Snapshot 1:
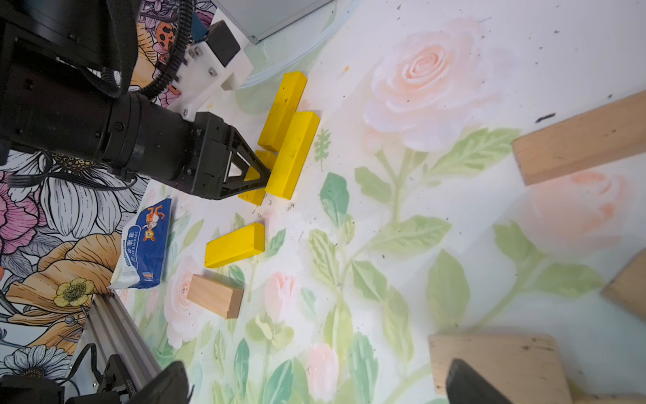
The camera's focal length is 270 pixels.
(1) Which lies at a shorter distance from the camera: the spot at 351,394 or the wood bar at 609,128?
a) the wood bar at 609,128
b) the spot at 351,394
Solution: a
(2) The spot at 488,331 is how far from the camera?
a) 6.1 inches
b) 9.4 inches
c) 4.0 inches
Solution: a
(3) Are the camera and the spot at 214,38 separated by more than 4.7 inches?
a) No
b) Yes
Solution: b
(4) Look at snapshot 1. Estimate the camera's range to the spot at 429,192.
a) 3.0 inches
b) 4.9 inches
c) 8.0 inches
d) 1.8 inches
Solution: c
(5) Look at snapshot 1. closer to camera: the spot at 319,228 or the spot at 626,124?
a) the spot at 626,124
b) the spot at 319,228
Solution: a
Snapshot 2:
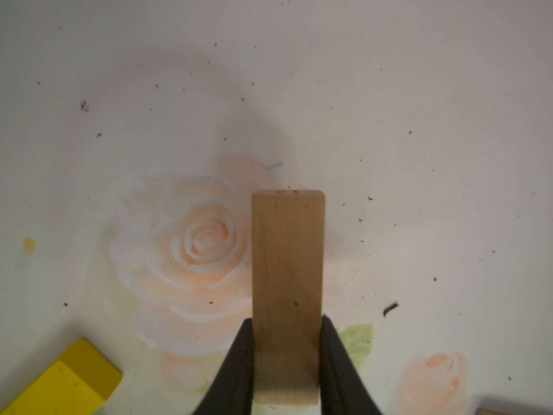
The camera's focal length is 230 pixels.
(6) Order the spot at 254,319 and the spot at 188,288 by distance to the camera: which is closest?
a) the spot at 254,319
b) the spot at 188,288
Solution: a
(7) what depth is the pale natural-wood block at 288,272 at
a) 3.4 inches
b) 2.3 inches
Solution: a
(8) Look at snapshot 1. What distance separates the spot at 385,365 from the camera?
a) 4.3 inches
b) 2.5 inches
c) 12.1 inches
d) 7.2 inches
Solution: d
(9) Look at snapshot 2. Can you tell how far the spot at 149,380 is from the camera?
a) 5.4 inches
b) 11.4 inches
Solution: a
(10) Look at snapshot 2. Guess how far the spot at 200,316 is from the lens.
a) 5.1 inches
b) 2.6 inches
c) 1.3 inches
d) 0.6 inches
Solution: a
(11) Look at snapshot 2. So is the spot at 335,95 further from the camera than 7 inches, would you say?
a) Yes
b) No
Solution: b
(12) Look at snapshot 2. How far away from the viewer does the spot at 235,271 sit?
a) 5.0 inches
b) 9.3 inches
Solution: a
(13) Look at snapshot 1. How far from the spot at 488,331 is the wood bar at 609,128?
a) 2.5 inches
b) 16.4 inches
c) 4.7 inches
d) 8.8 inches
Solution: c
